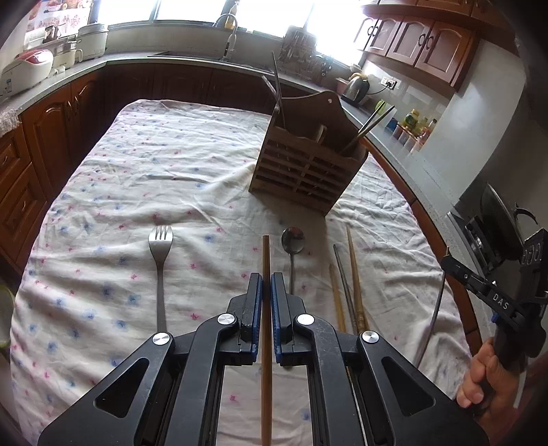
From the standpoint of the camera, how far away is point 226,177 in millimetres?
338

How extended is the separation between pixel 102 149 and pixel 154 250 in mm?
271

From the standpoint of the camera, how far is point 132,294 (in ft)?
0.592

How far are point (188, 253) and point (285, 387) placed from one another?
18.3 cm

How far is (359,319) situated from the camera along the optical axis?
0.236 m

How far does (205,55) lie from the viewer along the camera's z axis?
1175 millimetres

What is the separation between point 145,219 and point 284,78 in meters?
1.235

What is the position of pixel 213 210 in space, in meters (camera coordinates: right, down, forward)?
(-0.069, -0.020, 0.285)

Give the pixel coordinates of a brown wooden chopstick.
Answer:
(266, 254)

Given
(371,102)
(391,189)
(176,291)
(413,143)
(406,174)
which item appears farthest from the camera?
(371,102)

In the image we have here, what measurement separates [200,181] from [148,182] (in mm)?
83

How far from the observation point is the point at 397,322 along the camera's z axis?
25.5cm

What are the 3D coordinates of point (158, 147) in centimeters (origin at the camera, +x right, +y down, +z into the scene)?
(-19.8, -14.6, 34.4)

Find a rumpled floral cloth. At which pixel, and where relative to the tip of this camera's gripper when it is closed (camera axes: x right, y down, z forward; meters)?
(144, 165), offset (-0.200, -0.135, 0.173)

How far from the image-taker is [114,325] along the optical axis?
0.500 feet

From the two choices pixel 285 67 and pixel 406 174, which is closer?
pixel 406 174

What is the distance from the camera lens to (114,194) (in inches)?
9.78

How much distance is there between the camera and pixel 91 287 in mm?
163

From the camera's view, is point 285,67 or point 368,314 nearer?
point 368,314
